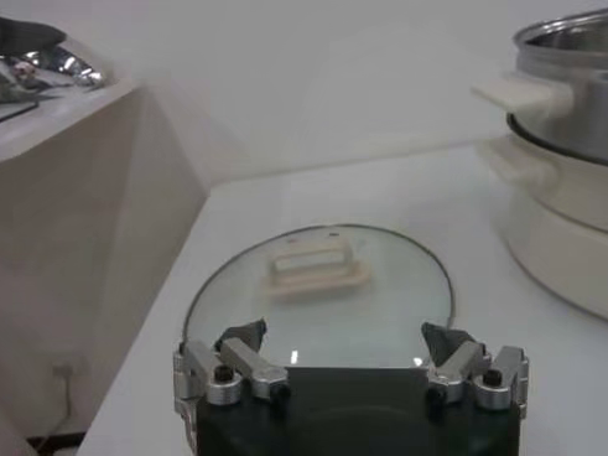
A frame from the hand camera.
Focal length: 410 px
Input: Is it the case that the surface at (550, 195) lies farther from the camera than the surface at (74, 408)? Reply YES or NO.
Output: NO
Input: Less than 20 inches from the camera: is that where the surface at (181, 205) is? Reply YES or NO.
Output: NO
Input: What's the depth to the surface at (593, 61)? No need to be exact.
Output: 10 inches
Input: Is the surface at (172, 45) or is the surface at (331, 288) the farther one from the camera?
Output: the surface at (172, 45)
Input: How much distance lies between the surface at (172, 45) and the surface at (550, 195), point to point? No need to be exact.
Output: 23 inches
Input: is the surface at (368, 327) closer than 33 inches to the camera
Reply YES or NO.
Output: YES
